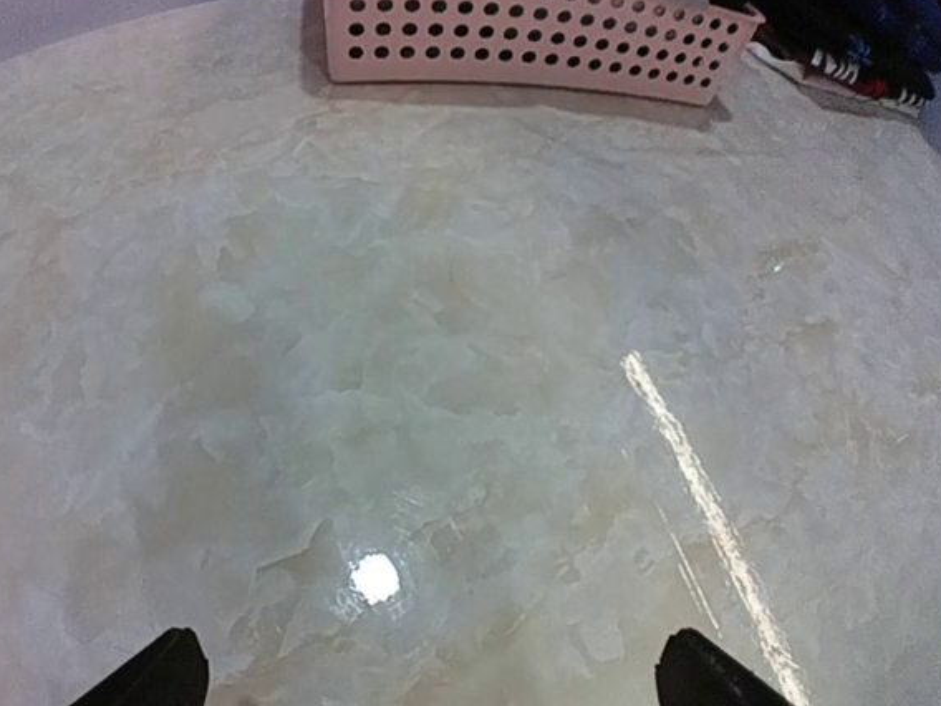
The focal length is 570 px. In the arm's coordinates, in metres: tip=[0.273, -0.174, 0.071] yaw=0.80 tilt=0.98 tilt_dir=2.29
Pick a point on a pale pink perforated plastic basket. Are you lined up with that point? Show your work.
Pale pink perforated plastic basket: pixel (635, 43)
Spot straight below the gripper: (405, 678)
Gap right in the picture ≈ 0.131 m
Gap up in the picture ≈ 0.326 m
Picture right, in the arm's axes = (cos(yaw), sin(yaw)) = (cos(0.80), sin(0.80)) = (0.697, 0.717)
Picture up, in the arm's axes = (-sin(yaw), cos(yaw)) = (-0.717, 0.697)
Move = gap right × picture right + gap up × picture up = 0.131 × (0.697, 0.717) + 0.326 × (-0.717, 0.697) = (-0.142, 0.321) m
Goal = tip + move = (0.273, -0.174) + (-0.142, 0.321) = (0.131, 0.147) m
Distance to move = √((-0.142)² + 0.321²) = 0.351 m
Lined up (within 0.02 m)? 0.351 ≥ 0.02, so no
